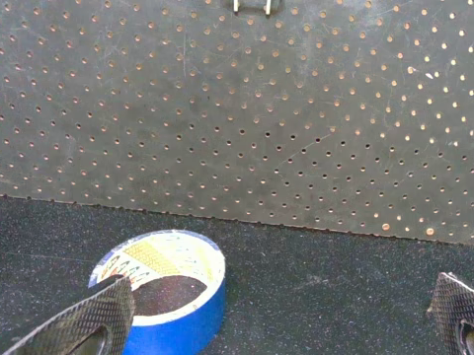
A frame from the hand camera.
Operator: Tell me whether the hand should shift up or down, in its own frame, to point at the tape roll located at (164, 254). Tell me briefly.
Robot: It's down in the gripper's frame.
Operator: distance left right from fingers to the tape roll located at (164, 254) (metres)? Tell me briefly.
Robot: Approximately 0.103 metres to the left.
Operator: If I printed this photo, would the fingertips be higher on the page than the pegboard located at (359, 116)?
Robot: No.
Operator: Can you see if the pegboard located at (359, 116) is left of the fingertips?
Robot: No
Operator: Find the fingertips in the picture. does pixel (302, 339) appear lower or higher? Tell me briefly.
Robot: Pixel (302, 339) is lower in the picture.
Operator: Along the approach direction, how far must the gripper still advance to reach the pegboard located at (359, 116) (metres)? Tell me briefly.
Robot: 0.248 metres.
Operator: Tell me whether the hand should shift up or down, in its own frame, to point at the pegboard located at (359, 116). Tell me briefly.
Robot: The gripper should go down.
